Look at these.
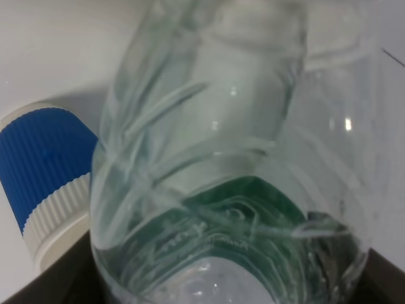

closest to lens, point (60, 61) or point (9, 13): point (9, 13)
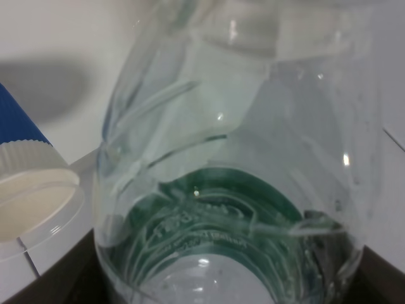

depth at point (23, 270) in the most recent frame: 15 inches
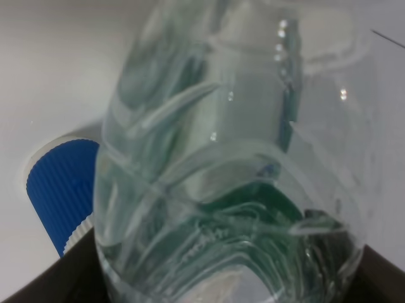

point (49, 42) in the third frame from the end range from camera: 8 inches
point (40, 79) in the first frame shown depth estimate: 9 inches
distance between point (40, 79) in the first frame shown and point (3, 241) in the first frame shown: 4 inches
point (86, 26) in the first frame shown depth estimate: 8 inches
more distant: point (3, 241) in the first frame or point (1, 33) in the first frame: point (3, 241) in the first frame
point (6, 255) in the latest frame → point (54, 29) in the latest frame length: 6 inches
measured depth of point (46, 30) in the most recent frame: 8 inches
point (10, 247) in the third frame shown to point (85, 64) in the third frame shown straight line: 5 inches
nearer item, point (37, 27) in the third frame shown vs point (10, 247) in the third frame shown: point (37, 27) in the third frame shown
